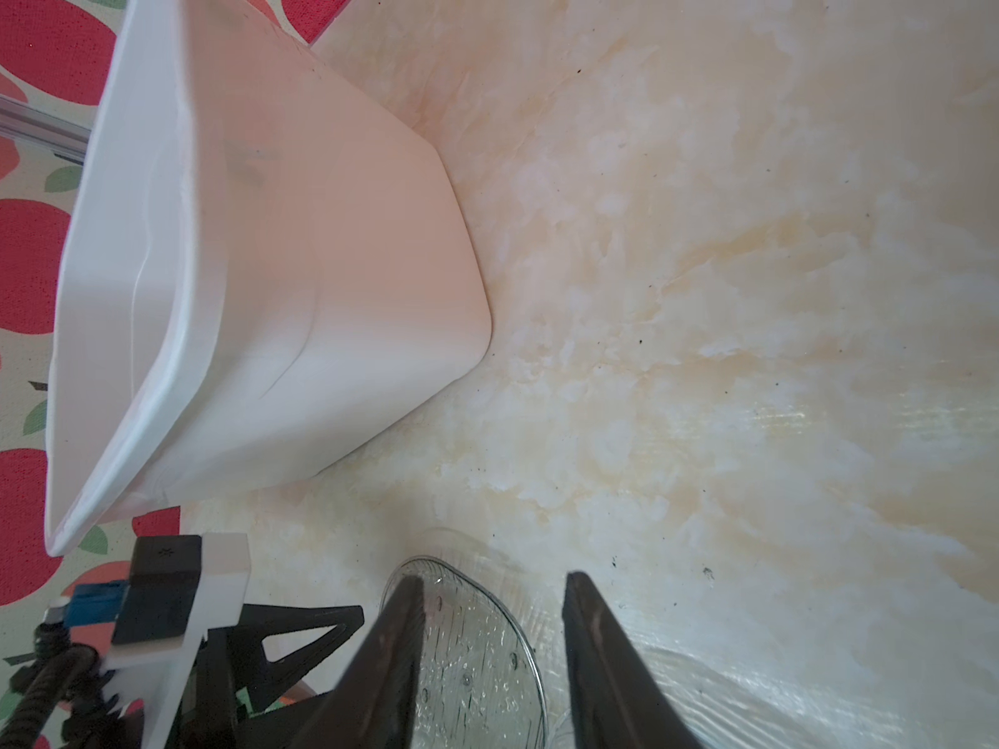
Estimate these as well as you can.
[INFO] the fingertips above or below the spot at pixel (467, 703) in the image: Above
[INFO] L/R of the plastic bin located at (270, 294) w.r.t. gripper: Left
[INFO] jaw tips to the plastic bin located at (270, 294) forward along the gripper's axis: 4 in
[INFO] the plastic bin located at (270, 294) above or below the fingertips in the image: Above
